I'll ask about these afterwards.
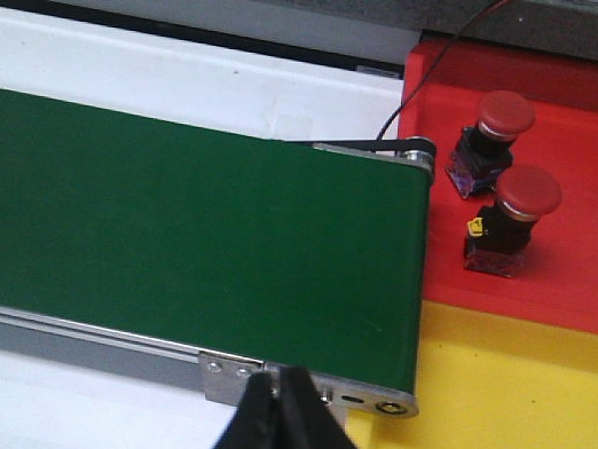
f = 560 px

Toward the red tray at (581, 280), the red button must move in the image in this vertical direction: down.
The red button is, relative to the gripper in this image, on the right.
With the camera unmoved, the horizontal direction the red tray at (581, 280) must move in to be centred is left.
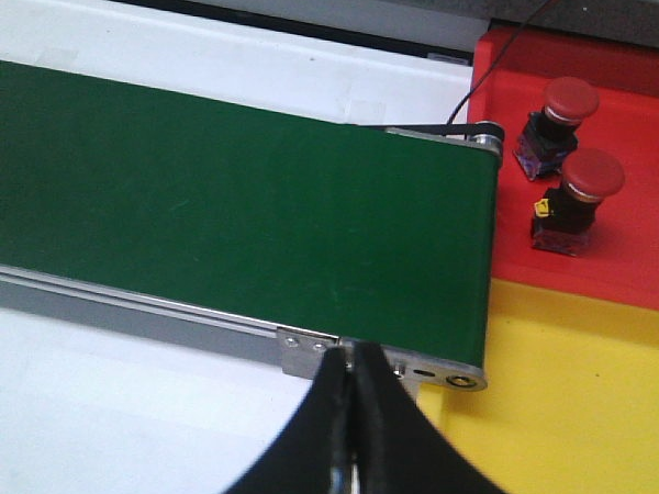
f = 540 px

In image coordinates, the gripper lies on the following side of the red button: left.
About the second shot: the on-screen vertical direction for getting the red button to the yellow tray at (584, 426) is down
